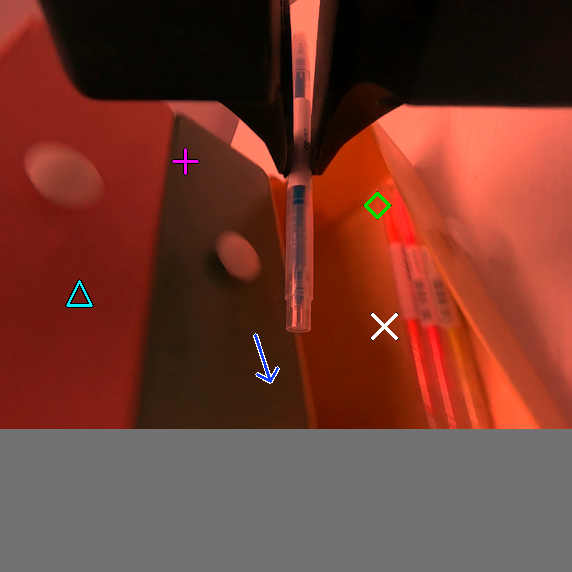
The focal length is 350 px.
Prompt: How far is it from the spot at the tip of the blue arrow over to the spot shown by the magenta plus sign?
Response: 107 mm

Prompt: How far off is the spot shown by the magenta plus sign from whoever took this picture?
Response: 173 mm

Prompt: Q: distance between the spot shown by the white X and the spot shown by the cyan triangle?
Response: 166 mm

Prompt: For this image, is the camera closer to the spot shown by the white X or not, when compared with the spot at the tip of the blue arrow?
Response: No

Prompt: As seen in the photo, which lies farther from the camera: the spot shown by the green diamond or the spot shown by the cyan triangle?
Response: The spot shown by the green diamond

